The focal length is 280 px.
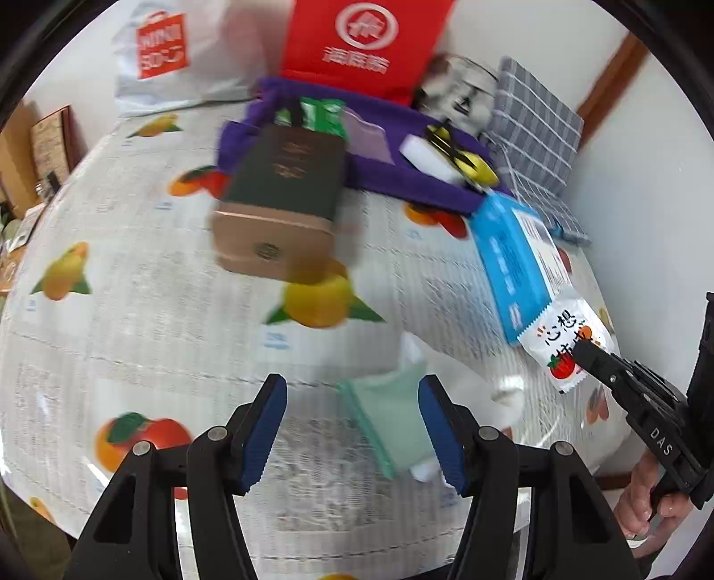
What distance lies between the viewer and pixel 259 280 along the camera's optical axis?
0.640 ft

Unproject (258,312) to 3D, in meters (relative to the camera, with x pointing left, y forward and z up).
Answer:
(0.066, 0.184, -0.002)

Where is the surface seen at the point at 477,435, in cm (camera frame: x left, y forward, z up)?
(-3.9, 7.3, -3.9)

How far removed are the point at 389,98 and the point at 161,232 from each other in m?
0.405

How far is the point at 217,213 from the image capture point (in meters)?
0.140

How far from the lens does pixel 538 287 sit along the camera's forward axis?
0.198 metres

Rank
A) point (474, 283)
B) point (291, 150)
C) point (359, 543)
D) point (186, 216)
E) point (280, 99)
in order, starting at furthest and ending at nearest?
1. point (280, 99)
2. point (474, 283)
3. point (186, 216)
4. point (291, 150)
5. point (359, 543)

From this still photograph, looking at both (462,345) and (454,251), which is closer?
(462,345)

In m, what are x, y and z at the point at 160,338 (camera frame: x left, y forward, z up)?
(0.132, 0.155, -0.019)

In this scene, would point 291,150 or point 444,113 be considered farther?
point 444,113

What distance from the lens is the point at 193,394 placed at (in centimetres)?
14.8

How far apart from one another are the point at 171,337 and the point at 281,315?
0.267ft

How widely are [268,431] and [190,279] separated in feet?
0.476

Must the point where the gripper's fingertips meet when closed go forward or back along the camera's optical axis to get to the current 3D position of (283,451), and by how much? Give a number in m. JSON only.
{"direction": "forward", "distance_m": 0.019}

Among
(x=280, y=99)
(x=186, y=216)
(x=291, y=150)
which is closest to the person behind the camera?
(x=291, y=150)

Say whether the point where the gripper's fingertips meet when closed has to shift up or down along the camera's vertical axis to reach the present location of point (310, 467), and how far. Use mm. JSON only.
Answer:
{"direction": "down", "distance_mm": 63}

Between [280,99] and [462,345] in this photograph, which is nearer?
[462,345]

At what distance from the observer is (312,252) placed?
170mm

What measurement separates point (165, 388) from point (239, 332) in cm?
6.6

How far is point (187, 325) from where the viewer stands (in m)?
0.164

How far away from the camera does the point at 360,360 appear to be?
0.190 m

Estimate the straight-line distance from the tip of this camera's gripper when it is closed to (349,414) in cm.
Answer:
5.3

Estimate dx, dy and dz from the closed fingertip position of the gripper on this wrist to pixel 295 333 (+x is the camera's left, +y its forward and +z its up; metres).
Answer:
(0.039, 0.054, 0.018)

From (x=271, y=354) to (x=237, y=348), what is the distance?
2.4cm

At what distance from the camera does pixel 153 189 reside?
0.663ft

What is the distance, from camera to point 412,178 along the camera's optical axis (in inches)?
9.94

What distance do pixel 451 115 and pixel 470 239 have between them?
0.282 meters
